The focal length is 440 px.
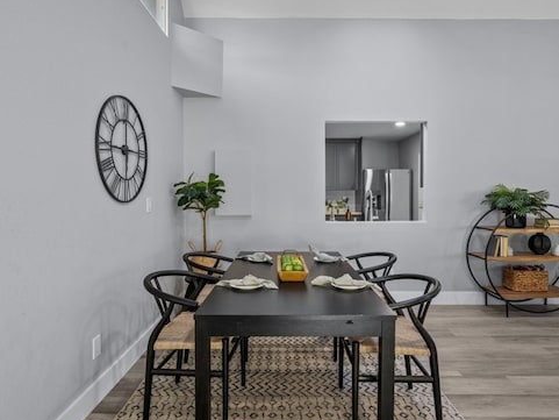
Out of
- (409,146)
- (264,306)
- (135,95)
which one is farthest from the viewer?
(409,146)

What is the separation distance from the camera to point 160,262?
12.9 ft

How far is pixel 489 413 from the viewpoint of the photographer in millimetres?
2405

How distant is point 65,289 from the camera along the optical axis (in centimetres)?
220

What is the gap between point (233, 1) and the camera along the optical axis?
4620 mm

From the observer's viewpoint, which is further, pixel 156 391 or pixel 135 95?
pixel 135 95

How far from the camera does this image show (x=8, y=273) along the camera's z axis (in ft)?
5.68

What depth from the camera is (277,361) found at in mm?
3147

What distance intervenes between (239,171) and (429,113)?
2.12 meters

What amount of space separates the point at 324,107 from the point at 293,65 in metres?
0.56

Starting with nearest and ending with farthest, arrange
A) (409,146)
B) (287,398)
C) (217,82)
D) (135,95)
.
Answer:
1. (287,398)
2. (135,95)
3. (217,82)
4. (409,146)

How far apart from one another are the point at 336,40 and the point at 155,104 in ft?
7.03

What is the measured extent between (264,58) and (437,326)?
3.20 metres

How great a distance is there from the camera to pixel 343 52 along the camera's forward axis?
469cm

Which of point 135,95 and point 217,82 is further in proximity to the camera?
point 217,82

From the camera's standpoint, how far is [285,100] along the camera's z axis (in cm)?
470

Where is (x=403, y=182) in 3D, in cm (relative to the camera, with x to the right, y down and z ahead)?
(172, -39, 605)

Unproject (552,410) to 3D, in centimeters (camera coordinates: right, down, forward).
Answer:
(153, 112, 244)

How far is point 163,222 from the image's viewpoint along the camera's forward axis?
3.98 meters

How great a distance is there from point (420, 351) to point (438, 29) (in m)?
3.77

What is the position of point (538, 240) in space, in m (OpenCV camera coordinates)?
(2.62, 0.30, 4.40)

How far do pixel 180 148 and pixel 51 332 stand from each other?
9.26ft
